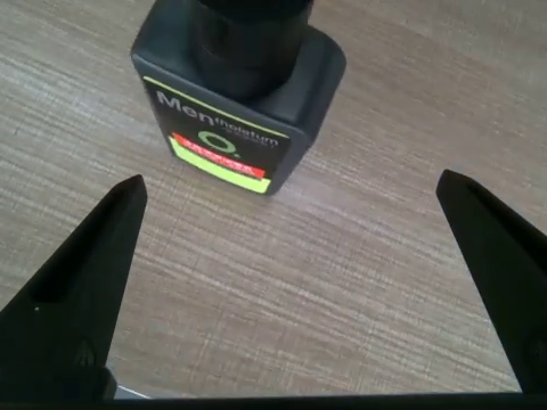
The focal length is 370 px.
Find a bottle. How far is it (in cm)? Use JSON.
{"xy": [241, 68], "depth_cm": 10.5}
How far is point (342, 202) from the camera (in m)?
0.218
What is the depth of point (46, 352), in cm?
6.4
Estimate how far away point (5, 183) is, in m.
0.196
